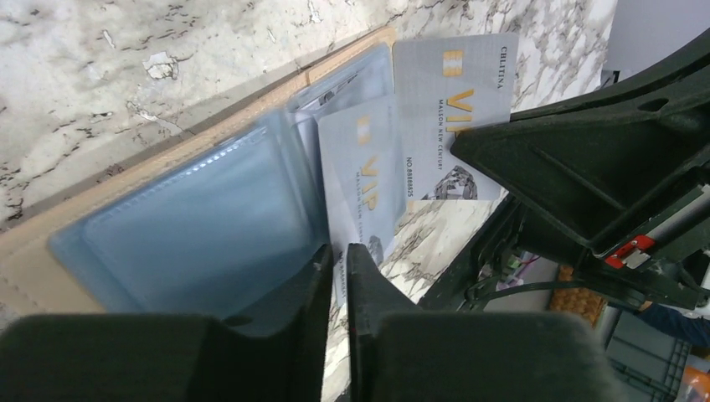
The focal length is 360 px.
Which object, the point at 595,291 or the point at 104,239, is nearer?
the point at 104,239

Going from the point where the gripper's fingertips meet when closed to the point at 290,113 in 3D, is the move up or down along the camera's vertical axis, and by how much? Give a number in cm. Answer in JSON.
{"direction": "up", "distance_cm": 5.2}

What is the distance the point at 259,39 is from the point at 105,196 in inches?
2.64

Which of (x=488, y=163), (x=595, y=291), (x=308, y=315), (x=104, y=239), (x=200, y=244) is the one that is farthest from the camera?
(x=595, y=291)

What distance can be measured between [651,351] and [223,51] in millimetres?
2750

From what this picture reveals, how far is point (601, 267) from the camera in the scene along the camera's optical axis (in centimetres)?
31.1

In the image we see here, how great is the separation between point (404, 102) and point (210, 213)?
0.356 feet

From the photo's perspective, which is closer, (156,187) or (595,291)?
(156,187)

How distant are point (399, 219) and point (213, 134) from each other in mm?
130

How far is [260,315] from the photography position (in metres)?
0.076

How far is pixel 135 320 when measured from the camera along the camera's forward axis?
3.3cm

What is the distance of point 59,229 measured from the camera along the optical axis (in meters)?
0.093

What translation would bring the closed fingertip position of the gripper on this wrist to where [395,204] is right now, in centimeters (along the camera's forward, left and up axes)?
(5.0, -2.8, 1.9)

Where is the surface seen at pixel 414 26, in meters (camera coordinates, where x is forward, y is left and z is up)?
(0.174, -0.027, 0.086)

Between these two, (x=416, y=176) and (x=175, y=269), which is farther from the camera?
(x=416, y=176)

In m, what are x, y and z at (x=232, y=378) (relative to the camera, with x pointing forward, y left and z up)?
(0.034, 0.012, -0.016)

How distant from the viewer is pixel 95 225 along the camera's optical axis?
9.7 centimetres

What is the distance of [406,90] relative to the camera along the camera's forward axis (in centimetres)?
17.7

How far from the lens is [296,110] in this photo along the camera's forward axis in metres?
0.135

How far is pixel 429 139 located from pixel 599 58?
1.327 feet

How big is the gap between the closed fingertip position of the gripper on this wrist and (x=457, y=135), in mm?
84

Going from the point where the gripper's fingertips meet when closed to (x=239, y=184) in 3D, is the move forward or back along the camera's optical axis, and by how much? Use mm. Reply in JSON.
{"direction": "back", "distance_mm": 25}

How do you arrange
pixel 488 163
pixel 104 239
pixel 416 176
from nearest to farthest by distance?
1. pixel 104 239
2. pixel 488 163
3. pixel 416 176

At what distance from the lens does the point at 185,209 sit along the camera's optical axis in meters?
0.113

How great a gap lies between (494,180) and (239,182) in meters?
0.124

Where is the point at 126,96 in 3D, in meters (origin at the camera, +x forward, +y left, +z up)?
(0.097, 0.062, 0.029)

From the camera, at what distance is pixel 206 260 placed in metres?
0.123
